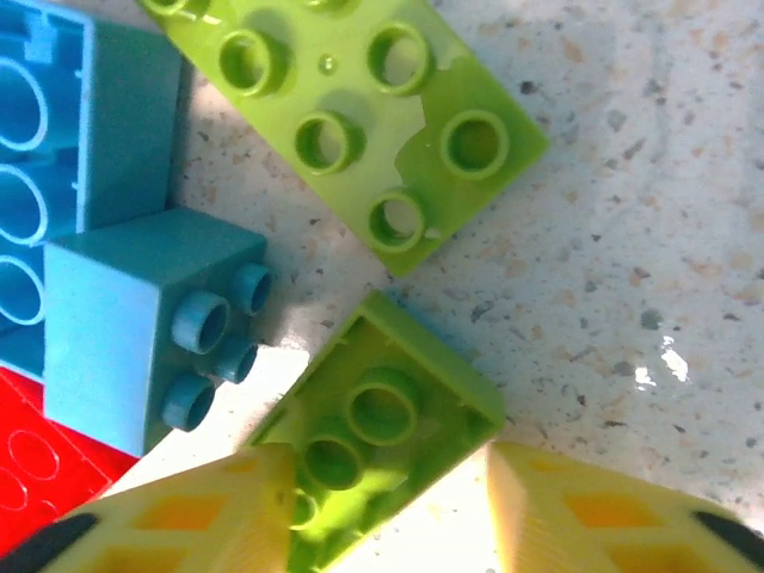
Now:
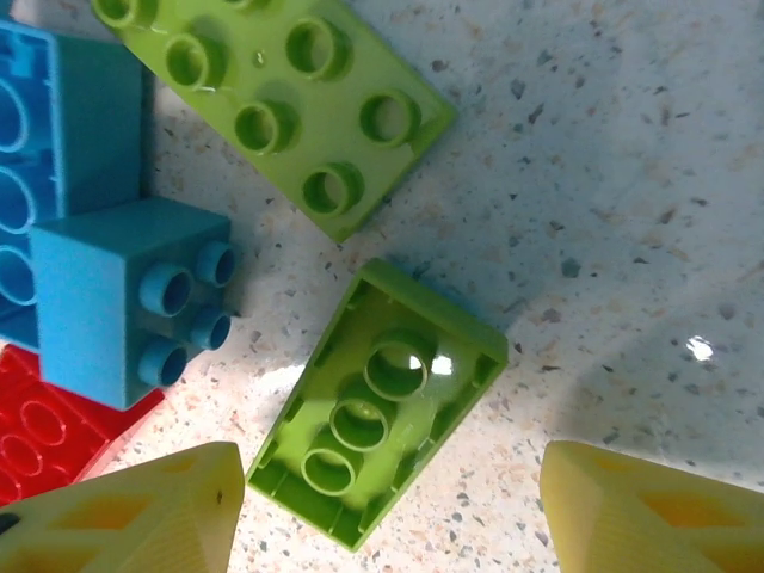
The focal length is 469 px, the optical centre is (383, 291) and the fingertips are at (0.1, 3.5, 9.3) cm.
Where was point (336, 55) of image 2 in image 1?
[426, 68]
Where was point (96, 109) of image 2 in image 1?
[130, 107]
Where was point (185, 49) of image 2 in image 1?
[242, 46]
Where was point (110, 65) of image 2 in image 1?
[149, 57]
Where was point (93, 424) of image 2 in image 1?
[95, 462]
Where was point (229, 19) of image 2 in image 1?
[295, 16]
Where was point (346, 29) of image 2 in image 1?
[435, 38]
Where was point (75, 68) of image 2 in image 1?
[113, 60]
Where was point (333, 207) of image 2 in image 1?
[399, 238]
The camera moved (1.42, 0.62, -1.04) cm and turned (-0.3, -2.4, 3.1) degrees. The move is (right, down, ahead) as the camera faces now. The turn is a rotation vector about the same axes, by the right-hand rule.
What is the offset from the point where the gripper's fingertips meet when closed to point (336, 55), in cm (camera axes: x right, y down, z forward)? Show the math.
In image 1: (426, 68)
Lens distortion: small
Corrected for the turn = (426, 68) rotated by (0.3, 2.4, -3.1) degrees = (434, 61)
Shift in x = 434 - 336 = 98 px
Pixels from centre = 434 - 383 = 51 px
Depth = (focal length × move right - pixels from centre × move ahead) / shift = (469 × 1.42 - 51 × (-1.04)) / 98 = (665.98 - (-53.04)) / 98 = 719.02 / 98 = 7.3 cm
Right of the camera = (x - centre x) × depth / focal length = (336 - 383) × 7.3 / 469 = -0.7 cm
Down from the camera = (y - centre y) × depth / focal length = (55 - 291) × 7.3 / 469 = -3.7 cm
Offset = (right, down, depth) - fingertips = (-0.7, -3.7, 7.3) - (0.1, 3.5, 9.3) = (-0.8, -7.2, -2.0) cm
Between the fingers? no
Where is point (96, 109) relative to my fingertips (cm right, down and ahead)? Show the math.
In image 1: (130, 107)
Lens distortion: small
Corrected for the turn = (130, 107) rotated by (0.3, 2.4, -3.1) degrees = (145, 121)
Shift in x = 145 - 96 = 49 px
Pixels from centre = 145 - 383 = -238 px
Depth = (focal length × move right - pixels from centre × move ahead) / shift = (469 × 1.42 - (-238) × (-1.04)) / 49 = (665.98 - 247.52) / 49 = 418.46 / 49 = 8.5 cm
Right of the camera = (x - centre x) × depth / focal length = (96 - 383) × 8.5 / 469 = -5.2 cm
Down from the camera = (y - centre y) × depth / focal length = (109 - 291) × 8.5 / 469 = -3.3 cm
Offset = (right, down, depth) - fingertips = (-5.2, -3.3, 8.5) - (0.1, 3.5, 9.3) = (-5.3, -6.8, -0.8) cm
Between the fingers? no
